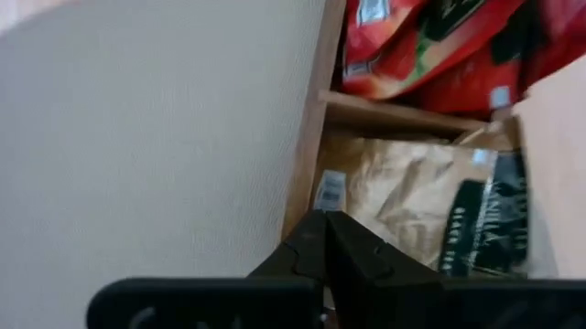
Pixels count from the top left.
Tell me the distance from the viewpoint to the point at (24, 130). Use cm. Answer in JSON.
Answer:
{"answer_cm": 15.7}
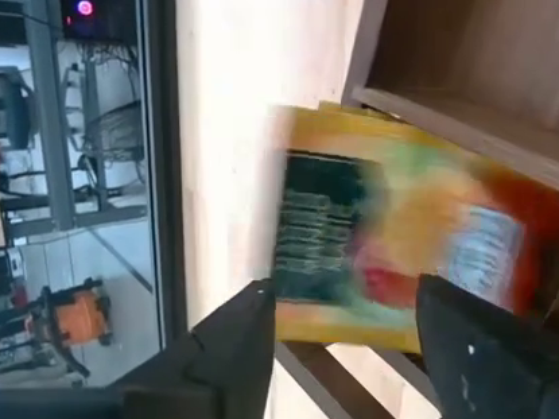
Tell me the distance from the viewpoint to the divider at (500, 154). Use cm. Answer in JSON.
Answer:
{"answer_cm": 8.3}
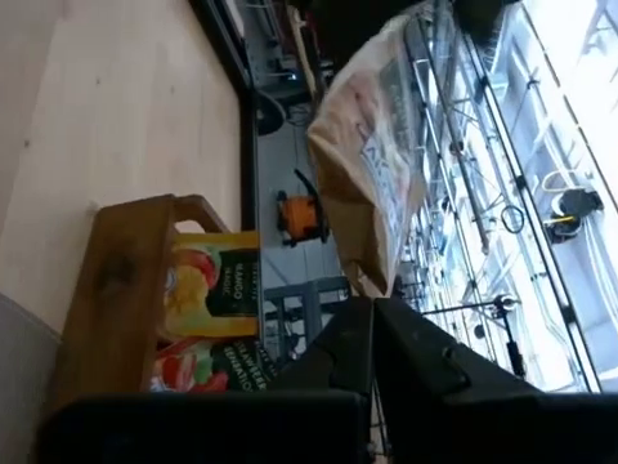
Tell me the distance from the viewpoint to the point at (529, 294). Use cm. Answer in JSON.
Answer:
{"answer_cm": 325.5}
